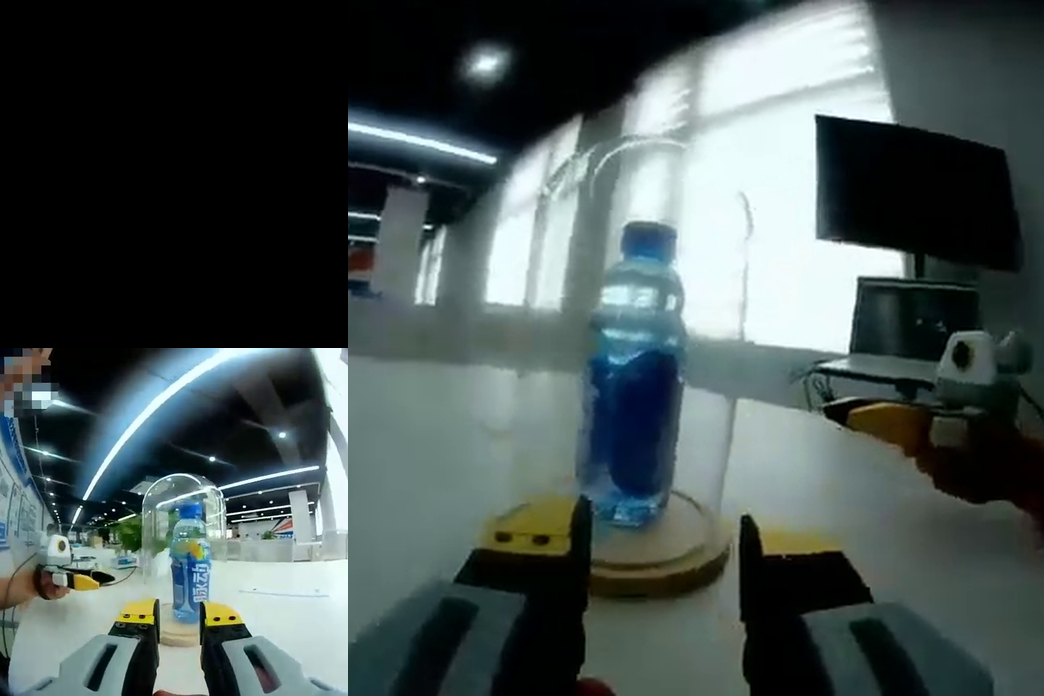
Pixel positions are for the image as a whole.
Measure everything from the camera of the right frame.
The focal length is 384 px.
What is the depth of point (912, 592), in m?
0.176
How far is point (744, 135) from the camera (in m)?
1.682
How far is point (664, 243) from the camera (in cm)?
25.8
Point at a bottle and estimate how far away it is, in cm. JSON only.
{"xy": [633, 397], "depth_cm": 24.2}
